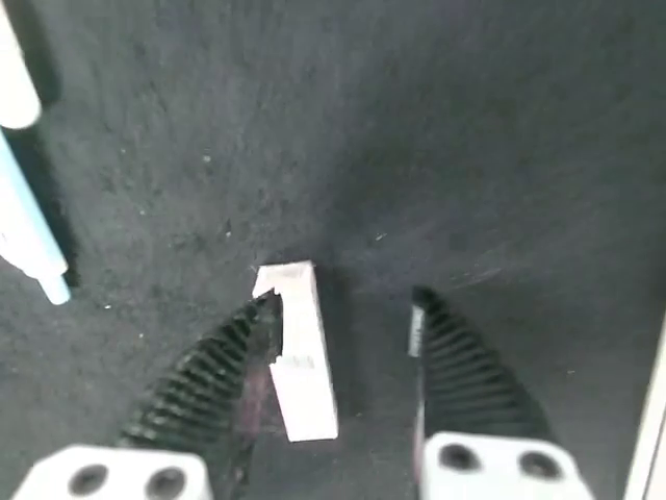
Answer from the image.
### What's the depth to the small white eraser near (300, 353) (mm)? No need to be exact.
about 139mm

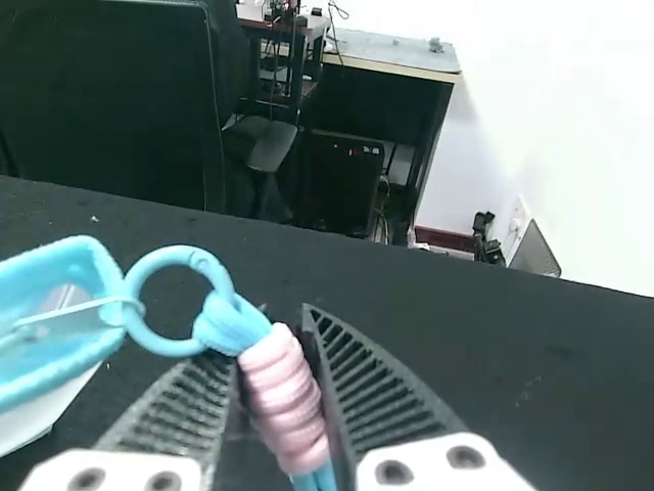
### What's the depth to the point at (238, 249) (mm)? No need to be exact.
about 413mm

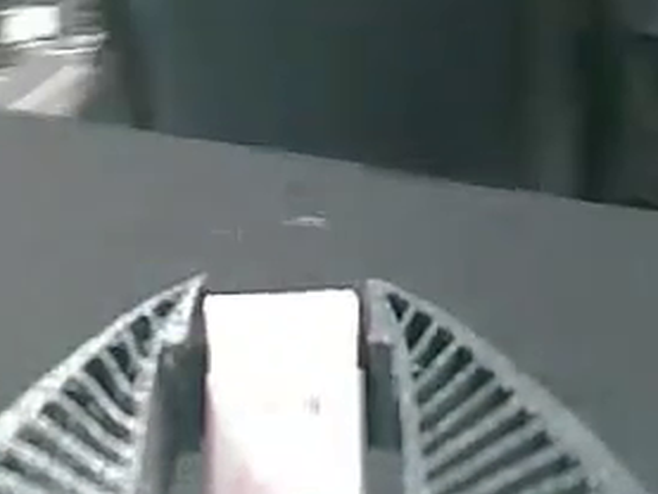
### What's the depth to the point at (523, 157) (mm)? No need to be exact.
about 786mm

